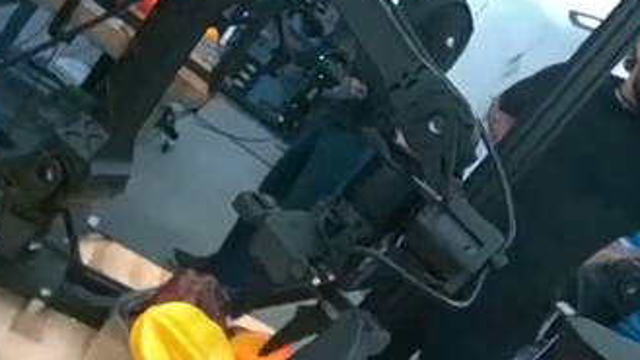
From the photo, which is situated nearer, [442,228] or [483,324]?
[442,228]

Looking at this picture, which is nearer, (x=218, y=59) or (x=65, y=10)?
(x=65, y=10)

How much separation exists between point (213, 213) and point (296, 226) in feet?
9.182

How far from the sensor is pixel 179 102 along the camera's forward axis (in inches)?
73.49

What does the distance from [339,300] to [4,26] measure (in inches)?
112.67

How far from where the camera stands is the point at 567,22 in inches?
171.48

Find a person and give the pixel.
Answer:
(623, 187)

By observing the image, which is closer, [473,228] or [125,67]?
[473,228]

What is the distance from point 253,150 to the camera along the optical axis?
415.6 centimetres

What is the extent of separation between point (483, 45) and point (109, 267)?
13.439ft

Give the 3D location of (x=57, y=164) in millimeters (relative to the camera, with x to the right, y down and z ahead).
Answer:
(-235, -12, 614)

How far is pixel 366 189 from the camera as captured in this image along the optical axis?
1.707 ft

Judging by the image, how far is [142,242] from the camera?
2621mm

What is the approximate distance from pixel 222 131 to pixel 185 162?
520mm

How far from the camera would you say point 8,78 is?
2816mm

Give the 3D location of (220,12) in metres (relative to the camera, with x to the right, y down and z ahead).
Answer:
(-0.085, -0.148, 0.595)

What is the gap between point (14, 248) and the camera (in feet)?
2.112

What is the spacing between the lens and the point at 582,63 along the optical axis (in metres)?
0.659
